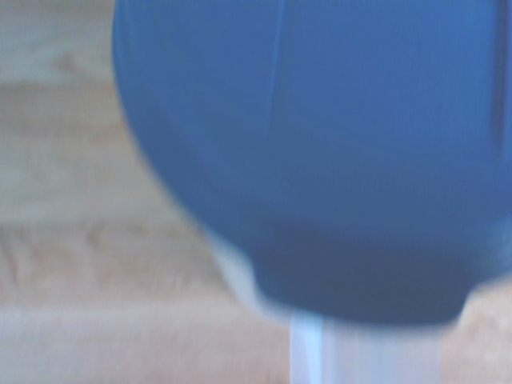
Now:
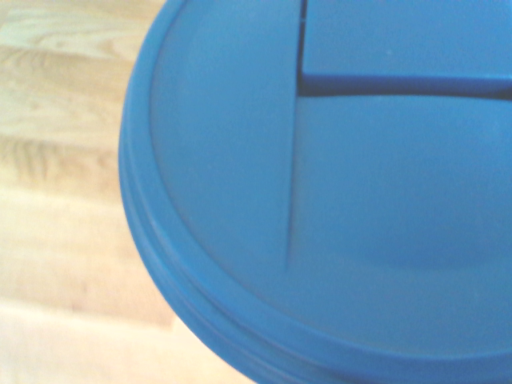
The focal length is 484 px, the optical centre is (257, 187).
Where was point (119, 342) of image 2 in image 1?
out of view
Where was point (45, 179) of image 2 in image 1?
[16, 285]
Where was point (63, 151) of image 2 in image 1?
[33, 234]
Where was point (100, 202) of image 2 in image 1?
[105, 304]
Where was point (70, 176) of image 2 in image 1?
[51, 271]
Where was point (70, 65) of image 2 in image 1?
[18, 99]
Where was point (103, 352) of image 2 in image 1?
out of view
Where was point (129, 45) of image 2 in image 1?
[98, 56]
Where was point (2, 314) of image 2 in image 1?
out of view
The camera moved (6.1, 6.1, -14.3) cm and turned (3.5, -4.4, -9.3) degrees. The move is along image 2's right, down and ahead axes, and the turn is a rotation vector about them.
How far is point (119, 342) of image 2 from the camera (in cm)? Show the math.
In image 1: out of view, so can't triangulate
Depth by eye: about 39.5 cm
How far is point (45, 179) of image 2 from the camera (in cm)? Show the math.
In image 1: (16, 285)
Lens distortion: small
With the camera's turn undone = (16, 285) rotated by (-3.5, 4.4, 9.3) degrees = (44, 275)
Disparity in y = 275 - 179 = 96 px
Pixels from centre = 275 - 187 = 88 px
Depth = (focal length * move down - pixels from centre * move ahead) / disparity = (484 * 6.1 - 88 * (-14.3)) / 96 = (2952.4 - (-1258.4)) / 96 = 4210.8 / 96 = 43.9 cm
